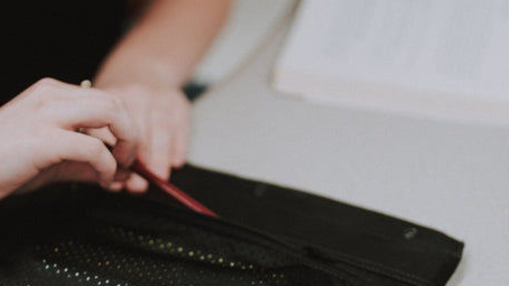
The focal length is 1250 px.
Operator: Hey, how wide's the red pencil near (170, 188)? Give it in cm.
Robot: I'd estimate 0.7 centimetres.
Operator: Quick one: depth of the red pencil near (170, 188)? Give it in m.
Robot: 0.776 metres from the camera.
